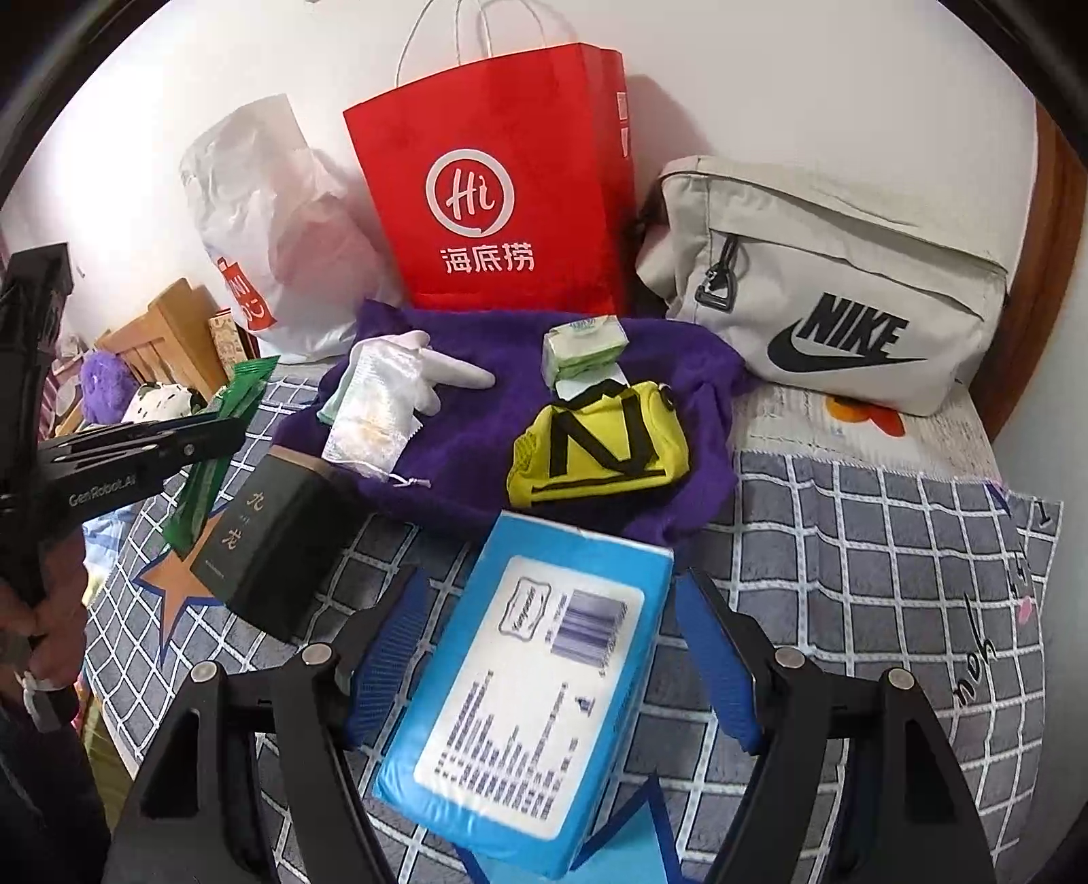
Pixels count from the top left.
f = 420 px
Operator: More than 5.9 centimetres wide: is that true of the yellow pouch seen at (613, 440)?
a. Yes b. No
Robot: a. Yes
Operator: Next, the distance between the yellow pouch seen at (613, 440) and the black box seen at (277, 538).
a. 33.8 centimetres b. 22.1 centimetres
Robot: b. 22.1 centimetres
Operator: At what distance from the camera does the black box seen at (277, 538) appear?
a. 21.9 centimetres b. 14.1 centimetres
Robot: a. 21.9 centimetres
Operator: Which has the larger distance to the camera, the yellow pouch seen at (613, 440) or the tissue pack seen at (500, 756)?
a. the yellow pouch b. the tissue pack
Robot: a. the yellow pouch
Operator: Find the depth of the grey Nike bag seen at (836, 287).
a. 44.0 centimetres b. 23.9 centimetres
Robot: b. 23.9 centimetres
